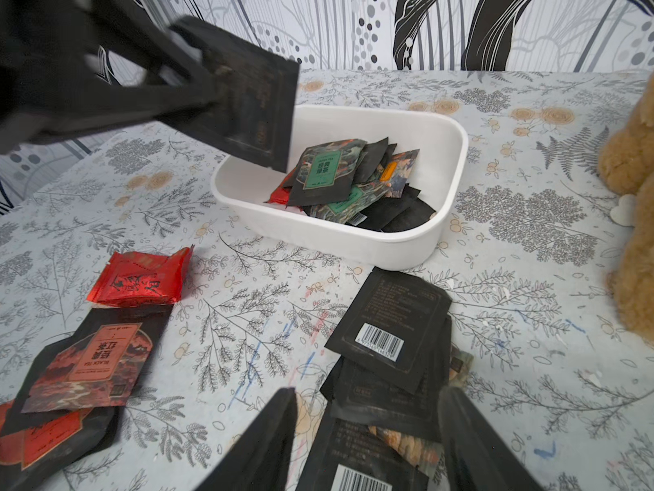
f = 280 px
To end up at the red sachet @ (x=141, y=278), should the white storage box @ (x=245, y=183) be nudged left or right? left
What vertical direction in the picture is the white storage box @ (x=245, y=183) from the red sachet @ (x=141, y=278), up or down? up
Moving the gripper 60 centimetres ahead, are its fingertips left short of the white storage box @ (x=245, y=183)? Yes or no? No.
